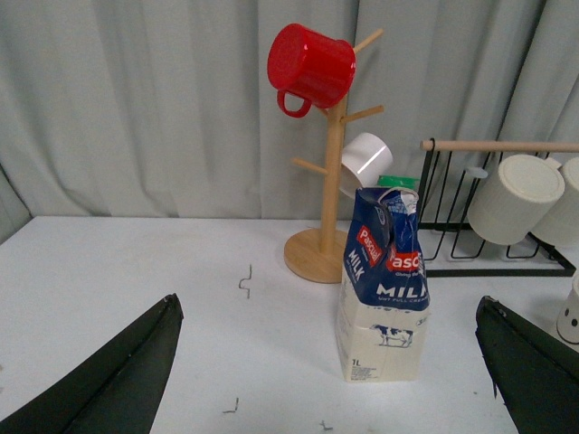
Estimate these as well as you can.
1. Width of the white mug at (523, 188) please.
roughly 8 cm
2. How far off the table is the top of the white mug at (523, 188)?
roughly 17 cm
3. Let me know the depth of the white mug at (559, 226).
roughly 46 cm
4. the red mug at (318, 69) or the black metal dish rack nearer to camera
the red mug
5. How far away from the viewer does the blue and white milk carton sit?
roughly 31 cm
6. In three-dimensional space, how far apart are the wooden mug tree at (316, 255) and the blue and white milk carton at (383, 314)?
roughly 22 cm
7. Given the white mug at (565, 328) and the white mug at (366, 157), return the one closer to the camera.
the white mug at (565, 328)
